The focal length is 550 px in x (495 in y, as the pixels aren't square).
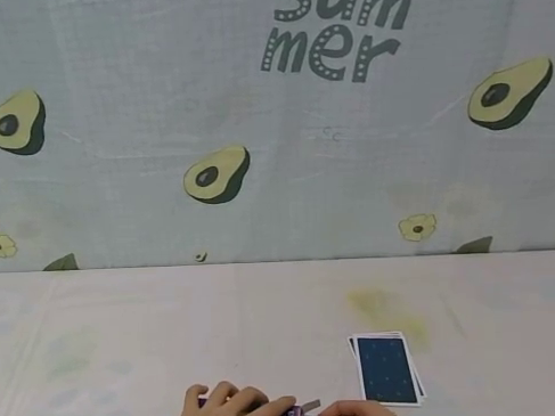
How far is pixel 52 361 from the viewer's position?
0.65m

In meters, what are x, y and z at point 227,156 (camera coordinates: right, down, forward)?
(-0.066, -0.074, 0.706)

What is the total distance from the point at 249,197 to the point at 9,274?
0.39m

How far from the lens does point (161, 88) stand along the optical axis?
64.6 centimetres

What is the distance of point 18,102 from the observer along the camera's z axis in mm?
638

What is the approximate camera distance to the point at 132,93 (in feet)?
2.12

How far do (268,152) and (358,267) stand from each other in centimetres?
23.4

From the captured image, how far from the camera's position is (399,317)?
27.82 inches

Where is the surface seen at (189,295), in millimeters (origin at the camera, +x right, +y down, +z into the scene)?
(-124, 137, 757)

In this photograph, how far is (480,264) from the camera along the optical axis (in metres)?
0.79

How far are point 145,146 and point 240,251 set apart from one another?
226 mm

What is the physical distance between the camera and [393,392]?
61.0cm

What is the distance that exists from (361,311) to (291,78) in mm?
337

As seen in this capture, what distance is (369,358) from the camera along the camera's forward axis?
25.58 inches

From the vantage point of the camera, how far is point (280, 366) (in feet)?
2.10

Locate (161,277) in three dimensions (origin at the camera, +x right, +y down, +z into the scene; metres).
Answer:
(-0.173, 0.115, 0.793)

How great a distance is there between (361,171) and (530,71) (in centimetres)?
22.8

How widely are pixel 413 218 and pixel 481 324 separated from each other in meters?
0.18
